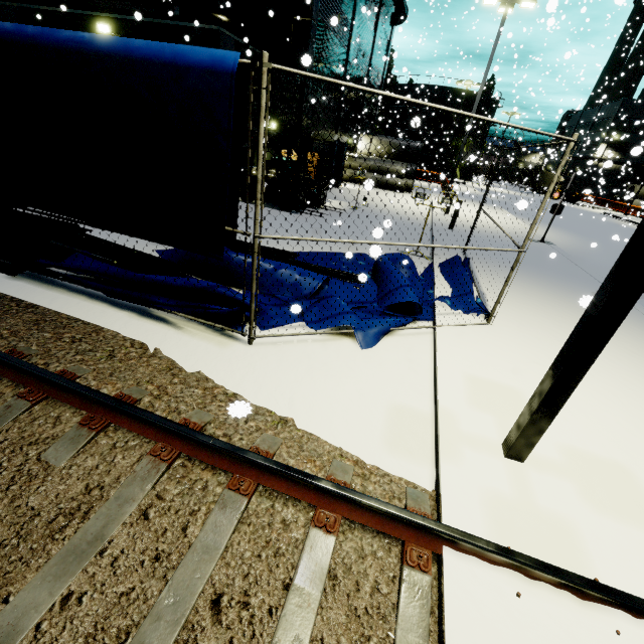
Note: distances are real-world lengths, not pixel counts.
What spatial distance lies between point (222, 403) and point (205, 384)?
374 millimetres

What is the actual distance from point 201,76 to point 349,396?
143 inches

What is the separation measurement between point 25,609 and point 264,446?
168cm

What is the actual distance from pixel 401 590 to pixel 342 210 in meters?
14.1

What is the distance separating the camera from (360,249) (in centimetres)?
955

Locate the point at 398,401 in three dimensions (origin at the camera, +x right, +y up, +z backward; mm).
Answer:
(938, -974, -3922)

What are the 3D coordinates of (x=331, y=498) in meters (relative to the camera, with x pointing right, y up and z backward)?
(0.08, -1.40, -2.55)

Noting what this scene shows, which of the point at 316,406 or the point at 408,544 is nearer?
the point at 408,544

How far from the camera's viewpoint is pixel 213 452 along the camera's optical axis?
2.72m

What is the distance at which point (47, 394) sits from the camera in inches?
119

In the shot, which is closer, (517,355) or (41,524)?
(41,524)

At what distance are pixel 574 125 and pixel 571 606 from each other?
9167cm

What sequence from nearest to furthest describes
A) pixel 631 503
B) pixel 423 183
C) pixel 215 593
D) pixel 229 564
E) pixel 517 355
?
pixel 215 593 < pixel 229 564 < pixel 631 503 < pixel 517 355 < pixel 423 183

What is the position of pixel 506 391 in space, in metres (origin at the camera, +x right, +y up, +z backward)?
(2.40, -0.91, -4.19)

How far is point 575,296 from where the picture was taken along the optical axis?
820cm

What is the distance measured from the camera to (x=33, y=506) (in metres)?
2.27

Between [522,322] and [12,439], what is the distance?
7.46m

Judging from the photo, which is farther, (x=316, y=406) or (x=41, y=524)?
(x=316, y=406)

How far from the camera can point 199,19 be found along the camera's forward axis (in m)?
15.1

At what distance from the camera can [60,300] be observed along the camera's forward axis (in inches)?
187

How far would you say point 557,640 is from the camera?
201 cm

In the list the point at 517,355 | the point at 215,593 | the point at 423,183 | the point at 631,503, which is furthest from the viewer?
the point at 423,183

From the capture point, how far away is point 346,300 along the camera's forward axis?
609cm
